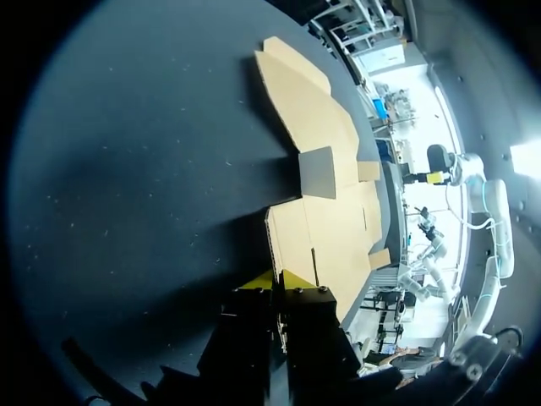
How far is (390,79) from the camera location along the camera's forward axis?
2.876 m

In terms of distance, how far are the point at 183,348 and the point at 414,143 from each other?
4.977 meters

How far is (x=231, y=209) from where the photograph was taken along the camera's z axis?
10.5cm

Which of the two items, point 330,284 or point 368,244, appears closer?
point 330,284

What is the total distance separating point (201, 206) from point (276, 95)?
0.128 metres

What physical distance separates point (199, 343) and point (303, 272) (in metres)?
0.098

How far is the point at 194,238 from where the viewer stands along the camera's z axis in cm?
8.6

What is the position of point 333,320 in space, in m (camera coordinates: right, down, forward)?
(0.024, 0.049, 0.064)

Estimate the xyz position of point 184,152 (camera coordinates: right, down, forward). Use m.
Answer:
(-0.052, -0.031, 0.085)

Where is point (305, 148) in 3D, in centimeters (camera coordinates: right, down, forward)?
(2.7, -6.0, 16.7)

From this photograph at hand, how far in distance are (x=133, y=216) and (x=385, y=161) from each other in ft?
4.061

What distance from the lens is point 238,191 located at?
0.364ft

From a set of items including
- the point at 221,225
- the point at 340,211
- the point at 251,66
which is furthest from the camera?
the point at 340,211

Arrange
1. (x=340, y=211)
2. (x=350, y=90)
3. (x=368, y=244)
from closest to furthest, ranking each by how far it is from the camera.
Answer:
(x=340, y=211) → (x=368, y=244) → (x=350, y=90)

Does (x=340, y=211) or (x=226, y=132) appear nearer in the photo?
(x=226, y=132)

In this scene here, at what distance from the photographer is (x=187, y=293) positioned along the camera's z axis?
77mm

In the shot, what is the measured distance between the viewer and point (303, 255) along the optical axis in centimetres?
14.5

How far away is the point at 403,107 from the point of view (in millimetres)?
3125

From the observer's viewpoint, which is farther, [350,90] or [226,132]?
[350,90]

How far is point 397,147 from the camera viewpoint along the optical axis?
3.543 meters

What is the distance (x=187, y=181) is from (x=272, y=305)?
0.250ft

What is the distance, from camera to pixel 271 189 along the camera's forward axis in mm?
134

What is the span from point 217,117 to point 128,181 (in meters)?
0.071
